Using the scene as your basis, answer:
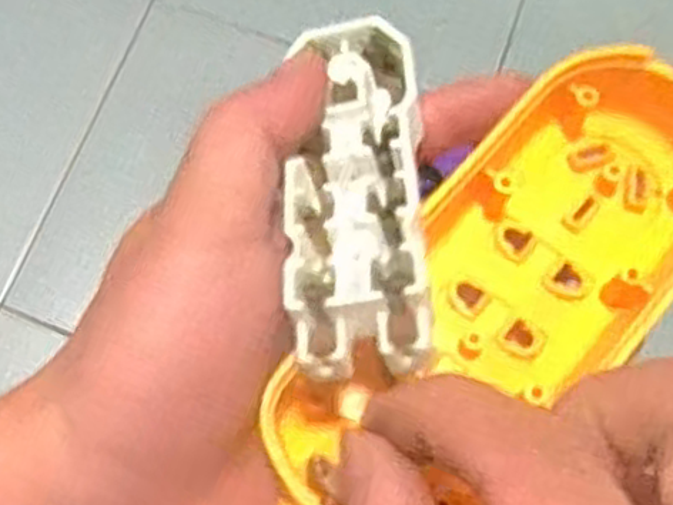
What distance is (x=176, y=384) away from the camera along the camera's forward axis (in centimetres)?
19.8

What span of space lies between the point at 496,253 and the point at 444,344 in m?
0.03

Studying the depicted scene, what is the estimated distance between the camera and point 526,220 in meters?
0.27

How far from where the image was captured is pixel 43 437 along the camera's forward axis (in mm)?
202

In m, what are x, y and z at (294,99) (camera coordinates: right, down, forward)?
(-0.010, -0.037, 0.228)

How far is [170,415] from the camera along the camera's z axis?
0.20 meters

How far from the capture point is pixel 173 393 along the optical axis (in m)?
0.20

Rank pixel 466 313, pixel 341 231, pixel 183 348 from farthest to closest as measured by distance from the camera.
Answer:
1. pixel 466 313
2. pixel 341 231
3. pixel 183 348

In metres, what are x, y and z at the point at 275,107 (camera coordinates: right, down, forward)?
(-0.014, -0.035, 0.223)

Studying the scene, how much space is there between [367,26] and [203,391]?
115 millimetres

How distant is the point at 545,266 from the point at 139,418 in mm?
122

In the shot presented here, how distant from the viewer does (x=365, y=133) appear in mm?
235

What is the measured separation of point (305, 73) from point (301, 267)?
0.05 metres

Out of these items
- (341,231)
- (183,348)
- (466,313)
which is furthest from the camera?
(466,313)

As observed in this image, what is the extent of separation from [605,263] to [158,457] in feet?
0.44

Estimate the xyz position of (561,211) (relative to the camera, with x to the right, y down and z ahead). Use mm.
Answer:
(62, -12, 272)

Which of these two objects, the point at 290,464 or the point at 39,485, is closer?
the point at 39,485

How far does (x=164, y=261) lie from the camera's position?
0.20m

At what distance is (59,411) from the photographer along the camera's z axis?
0.20 metres

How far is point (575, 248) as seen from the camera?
0.878 ft

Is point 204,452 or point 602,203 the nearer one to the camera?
point 204,452

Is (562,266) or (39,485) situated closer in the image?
(39,485)

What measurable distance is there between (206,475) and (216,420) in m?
0.02
